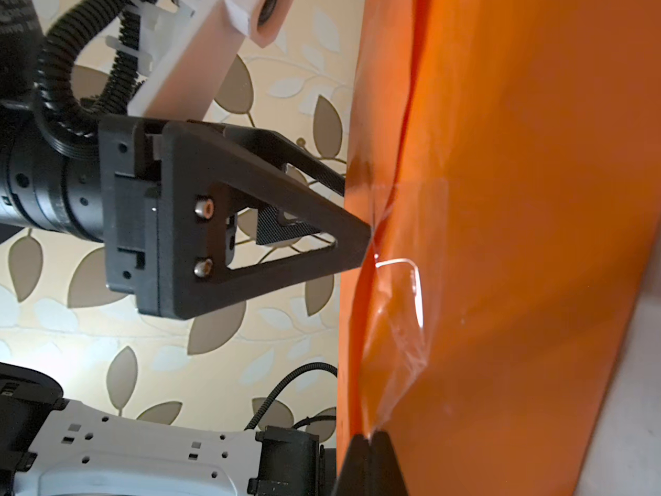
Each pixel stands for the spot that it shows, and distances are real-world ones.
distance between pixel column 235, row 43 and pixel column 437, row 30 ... 5 inches
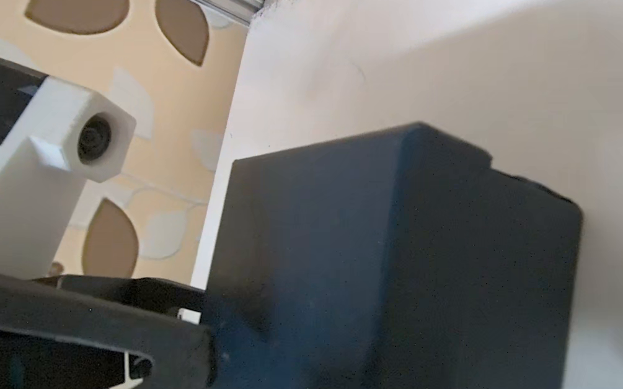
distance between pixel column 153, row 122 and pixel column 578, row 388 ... 22 inches
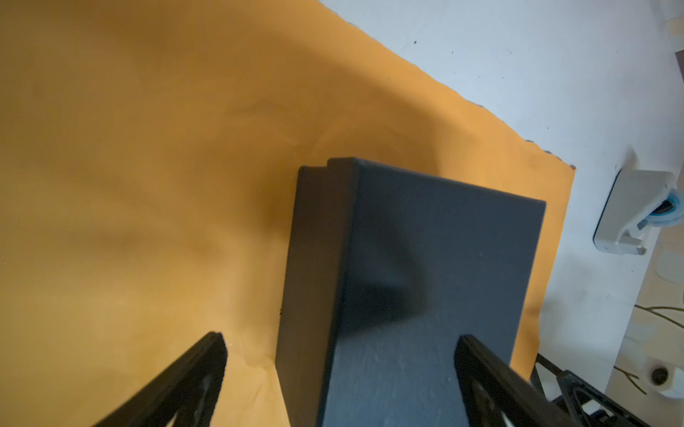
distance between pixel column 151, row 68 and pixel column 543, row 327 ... 19 inches
